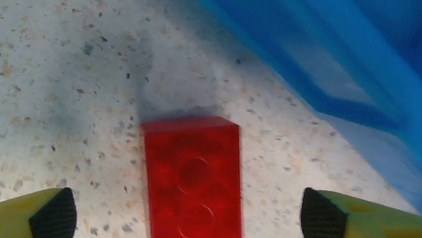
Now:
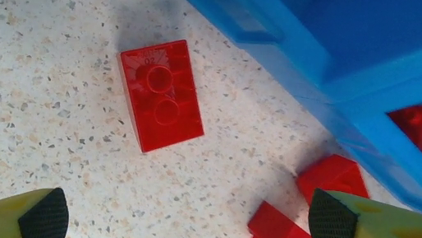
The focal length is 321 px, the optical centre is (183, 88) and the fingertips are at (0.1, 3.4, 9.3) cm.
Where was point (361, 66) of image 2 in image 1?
out of view
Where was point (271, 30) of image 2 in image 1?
[388, 110]
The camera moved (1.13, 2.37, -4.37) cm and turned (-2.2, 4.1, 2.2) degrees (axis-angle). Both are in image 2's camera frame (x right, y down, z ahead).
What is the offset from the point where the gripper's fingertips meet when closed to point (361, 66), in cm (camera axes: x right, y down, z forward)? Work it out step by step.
Same point in image 1: out of view, so can't triangulate
Estimated depth ≈ 12.4 cm
Right of the camera = (x - centre x) · depth / focal length = (361 - 183) · 12.4 / 321 = 6.9 cm
Down from the camera = (y - centre y) · depth / focal length = (66 - 88) · 12.4 / 321 = -0.8 cm
Offset = (right, down, depth) - fingertips = (6.9, -0.8, 12.4) - (0.1, 3.4, 9.3) = (6.8, -4.2, 3.1) cm
Between the fingers? no
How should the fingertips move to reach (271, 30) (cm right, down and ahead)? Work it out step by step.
Same point in image 1: (388, 110)
Lens distortion: small
With the camera's turn undone = (388, 110) rotated by (2.2, -4.1, -2.2) degrees = (357, 90)
Disparity in x = 357 - 271 = 86 px
Pixels from centre = 357 - 183 = 174 px
Depth = (focal length · move right - pixels from centre · move ahead) / disparity = (321 · 1.13 - 174 · (-4.37)) / 86 = (362.73 - (-760.38)) / 86 = 1123.11 / 86 = 13.1 cm
Right of the camera = (x - centre x) · depth / focal length = (271 - 183) · 13.1 / 321 = 3.6 cm
Down from the camera = (y - centre y) · depth / focal length = (30 - 88) · 13.1 / 321 = -2.4 cm
Offset = (right, down, depth) - fingertips = (3.6, -2.4, 13.1) - (0.1, 3.4, 9.3) = (3.5, -5.8, 3.8) cm
Between the fingers? no
